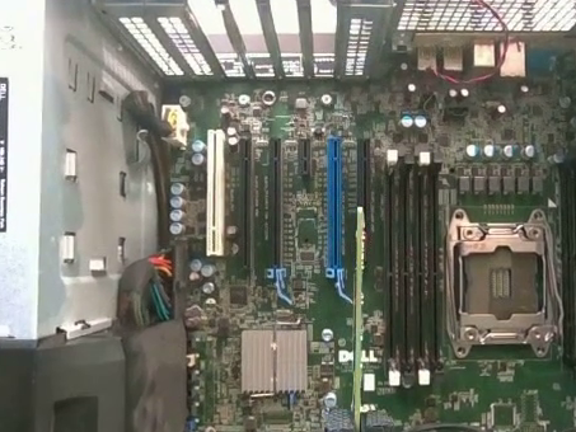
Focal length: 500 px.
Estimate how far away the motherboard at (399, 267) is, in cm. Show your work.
Actual size ≈ 24.9 cm
Endpoints: (393, 73), (404, 428)
Apparent size = sqrt((404 - 393)^2 + (428 - 73)^2) = 355 px
Distance = focal length * actual size / apparent size = 500 * 24.9 / 355 = 35.1 cm
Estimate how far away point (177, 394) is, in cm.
30.1
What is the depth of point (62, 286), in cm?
22.2
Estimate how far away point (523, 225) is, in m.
0.348
